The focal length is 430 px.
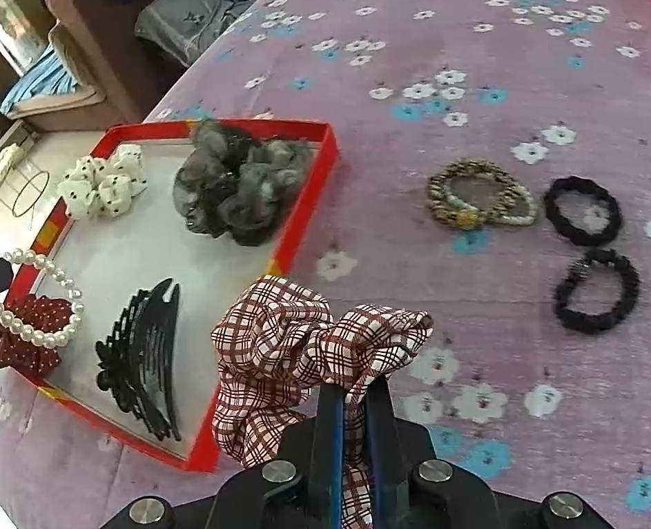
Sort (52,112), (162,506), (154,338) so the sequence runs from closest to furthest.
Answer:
(162,506) → (154,338) → (52,112)

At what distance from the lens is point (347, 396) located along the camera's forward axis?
0.359 ft

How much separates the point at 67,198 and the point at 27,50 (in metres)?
3.699

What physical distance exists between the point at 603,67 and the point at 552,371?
0.311 m

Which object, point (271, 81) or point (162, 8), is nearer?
point (271, 81)

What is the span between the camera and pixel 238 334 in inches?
5.62

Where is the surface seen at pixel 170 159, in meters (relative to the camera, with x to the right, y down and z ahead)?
(-0.151, -0.102, 0.384)

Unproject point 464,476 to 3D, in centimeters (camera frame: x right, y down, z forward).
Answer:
(2.7, 4.2, 7.3)

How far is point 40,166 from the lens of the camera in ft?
7.441

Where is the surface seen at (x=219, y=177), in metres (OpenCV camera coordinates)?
(-0.076, -0.062, 0.293)

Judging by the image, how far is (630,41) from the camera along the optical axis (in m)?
0.327

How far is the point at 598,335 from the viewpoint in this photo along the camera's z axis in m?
0.208

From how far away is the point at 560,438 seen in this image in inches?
7.38

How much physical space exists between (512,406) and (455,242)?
11.2 cm

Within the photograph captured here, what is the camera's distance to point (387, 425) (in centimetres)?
9.4

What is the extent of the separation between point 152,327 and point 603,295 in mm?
284

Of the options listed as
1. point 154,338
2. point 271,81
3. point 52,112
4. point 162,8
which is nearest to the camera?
point 154,338

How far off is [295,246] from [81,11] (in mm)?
1718

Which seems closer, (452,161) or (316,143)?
(452,161)

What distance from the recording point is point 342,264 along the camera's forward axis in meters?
0.283

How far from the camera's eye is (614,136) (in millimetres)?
273

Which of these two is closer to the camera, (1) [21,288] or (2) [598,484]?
(2) [598,484]

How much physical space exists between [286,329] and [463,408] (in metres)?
0.130
